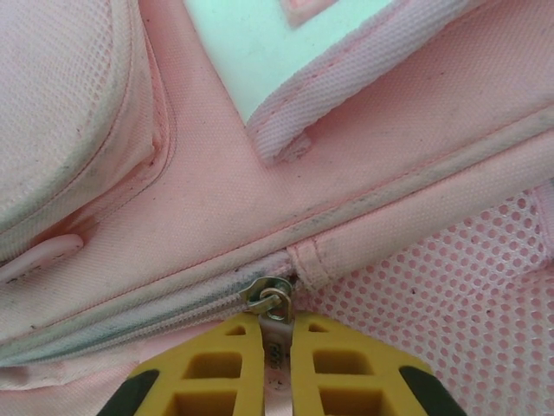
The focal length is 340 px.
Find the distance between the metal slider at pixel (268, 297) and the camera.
Approx. 3.2 in.
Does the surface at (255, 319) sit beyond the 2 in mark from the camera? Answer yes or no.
Yes.
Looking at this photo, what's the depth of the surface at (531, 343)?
Approx. 3.2 in.
